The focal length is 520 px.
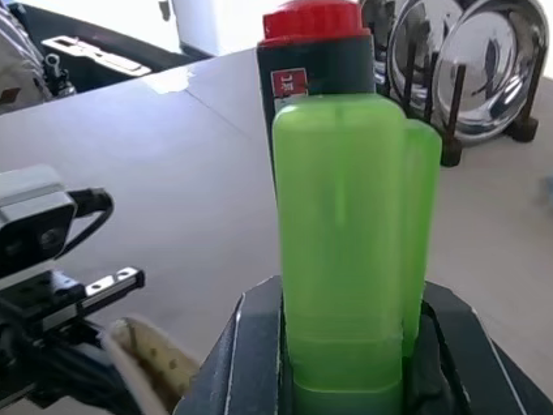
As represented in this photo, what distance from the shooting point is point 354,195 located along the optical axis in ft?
0.20

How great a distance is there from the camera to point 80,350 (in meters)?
0.25

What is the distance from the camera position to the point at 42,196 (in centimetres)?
25.8

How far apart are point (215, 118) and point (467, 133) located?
0.940 feet

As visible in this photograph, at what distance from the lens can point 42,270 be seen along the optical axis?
0.28 m

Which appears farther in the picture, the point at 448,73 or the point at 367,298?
the point at 448,73

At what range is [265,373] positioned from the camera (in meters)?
0.06

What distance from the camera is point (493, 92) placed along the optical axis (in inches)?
20.56

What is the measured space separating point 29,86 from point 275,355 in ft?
4.41

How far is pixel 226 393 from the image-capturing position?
6.2 cm

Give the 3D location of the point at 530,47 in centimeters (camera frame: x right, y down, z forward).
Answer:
(25.3, -15.9, 51.4)

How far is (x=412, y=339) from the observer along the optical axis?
0.07 m

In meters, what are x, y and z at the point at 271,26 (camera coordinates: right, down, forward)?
(-0.001, -0.027, 0.078)

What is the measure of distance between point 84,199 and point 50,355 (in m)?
0.08

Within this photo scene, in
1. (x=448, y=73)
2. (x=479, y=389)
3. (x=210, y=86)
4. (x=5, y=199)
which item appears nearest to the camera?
(x=479, y=389)

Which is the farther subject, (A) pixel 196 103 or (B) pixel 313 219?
(A) pixel 196 103

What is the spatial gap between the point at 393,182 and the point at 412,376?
2.6 centimetres

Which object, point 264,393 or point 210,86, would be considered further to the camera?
point 210,86

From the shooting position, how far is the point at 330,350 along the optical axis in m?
0.06

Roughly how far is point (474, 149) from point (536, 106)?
0.14m

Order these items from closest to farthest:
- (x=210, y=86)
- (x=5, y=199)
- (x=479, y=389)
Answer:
(x=479, y=389) → (x=5, y=199) → (x=210, y=86)

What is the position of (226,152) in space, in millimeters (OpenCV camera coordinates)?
(-53, -58, 552)

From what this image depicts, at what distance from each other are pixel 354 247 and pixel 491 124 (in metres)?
0.52
